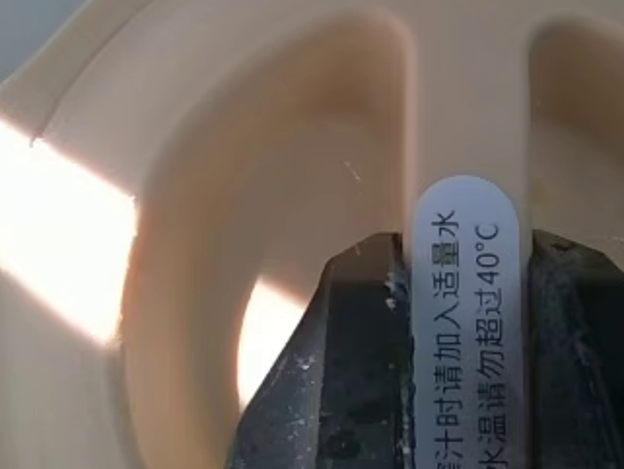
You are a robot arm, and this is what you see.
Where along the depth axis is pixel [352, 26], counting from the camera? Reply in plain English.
Pixel [352, 26] has a depth from the camera of 11 centimeters.
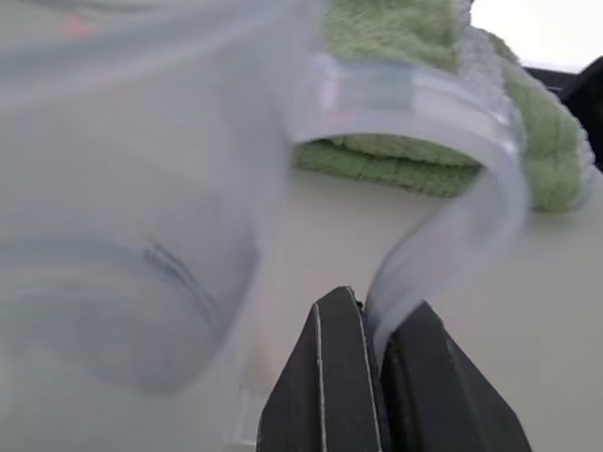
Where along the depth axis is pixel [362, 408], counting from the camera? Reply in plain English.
Pixel [362, 408] has a depth from the camera of 6 centimeters.
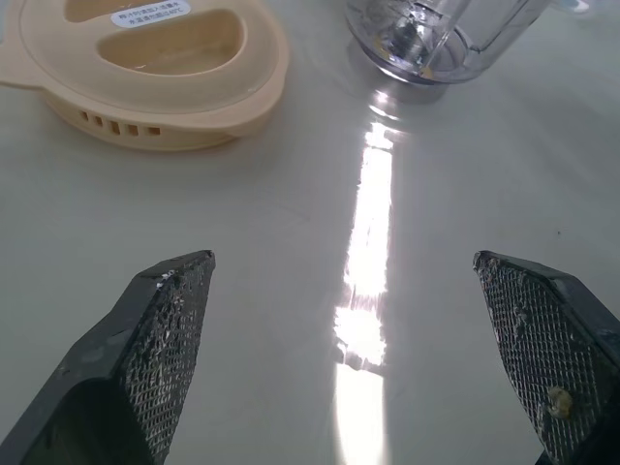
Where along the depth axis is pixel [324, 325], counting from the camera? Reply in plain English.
Pixel [324, 325] has a depth from the camera of 15 centimeters.
